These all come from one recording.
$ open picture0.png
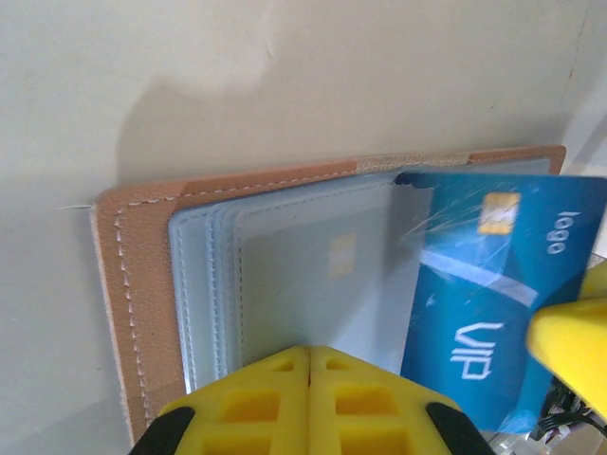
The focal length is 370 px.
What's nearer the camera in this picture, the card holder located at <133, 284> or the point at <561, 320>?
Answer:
card holder located at <133, 284>
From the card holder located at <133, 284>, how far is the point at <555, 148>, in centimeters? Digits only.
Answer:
15.3
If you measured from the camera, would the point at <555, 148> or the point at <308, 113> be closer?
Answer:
point at <308, 113>
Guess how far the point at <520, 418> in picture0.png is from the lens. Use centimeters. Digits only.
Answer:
11.9
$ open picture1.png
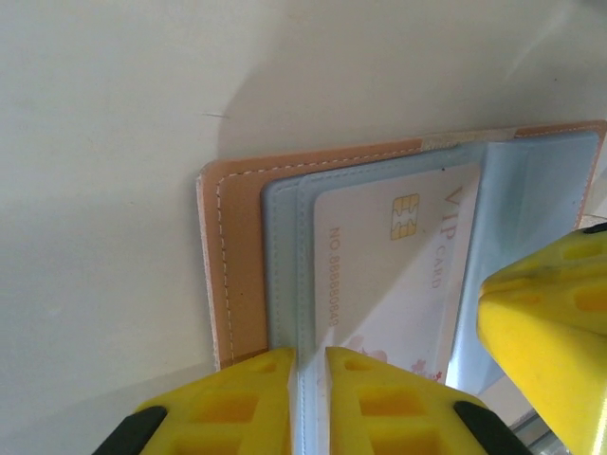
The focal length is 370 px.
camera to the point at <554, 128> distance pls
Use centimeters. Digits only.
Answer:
13.2
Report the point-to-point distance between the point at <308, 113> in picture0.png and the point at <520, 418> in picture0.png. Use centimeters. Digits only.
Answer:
11.6
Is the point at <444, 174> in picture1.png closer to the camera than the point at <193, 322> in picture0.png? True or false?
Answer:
False
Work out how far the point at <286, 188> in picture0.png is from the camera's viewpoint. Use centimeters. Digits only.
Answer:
8.2
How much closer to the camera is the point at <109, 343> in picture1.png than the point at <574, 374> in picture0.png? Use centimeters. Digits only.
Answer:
2.0
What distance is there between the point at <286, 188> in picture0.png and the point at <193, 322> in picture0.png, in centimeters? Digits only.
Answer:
3.4
